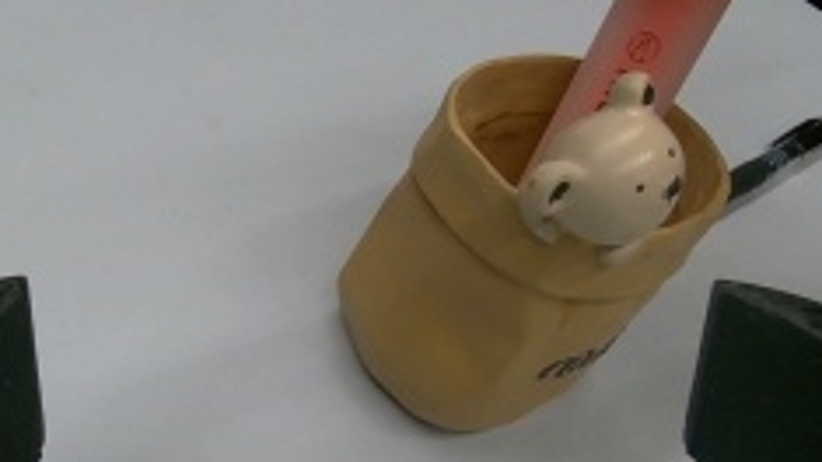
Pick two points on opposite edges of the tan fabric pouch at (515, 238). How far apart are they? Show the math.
Physical size ~ 6.6 cm
Edge pixels: (413, 158), (623, 322)
Size in the image = sqrt((623 - 413)**2 + (322 - 158)**2) = 266 px
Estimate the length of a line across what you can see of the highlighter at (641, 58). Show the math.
Physical size ~ 2.2 cm
Edge pixels: (601, 34), (679, 80)
Size in the image = sqrt((679 - 601)**2 + (80 - 34)**2) = 91 px
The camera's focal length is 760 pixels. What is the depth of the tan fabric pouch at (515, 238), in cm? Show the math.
Depth = focal length * physical size / size in the image = 760 * 6.6 / 266 = 18.9 cm
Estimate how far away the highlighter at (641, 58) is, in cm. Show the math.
Depth = focal length * physical size / size in the image = 760 * 2.2 / 91 = 18.4 cm
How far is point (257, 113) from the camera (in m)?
0.287
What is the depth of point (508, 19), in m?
0.375
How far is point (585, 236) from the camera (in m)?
0.150
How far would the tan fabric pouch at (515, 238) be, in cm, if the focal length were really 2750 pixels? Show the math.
Depth = focal length * physical size / size in the image = 2750 * 6.6 / 266 = 68.2 cm
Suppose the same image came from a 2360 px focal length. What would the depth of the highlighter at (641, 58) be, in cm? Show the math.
Depth = focal length * physical size / size in the image = 2360 * 2.2 / 91 = 57.1 cm
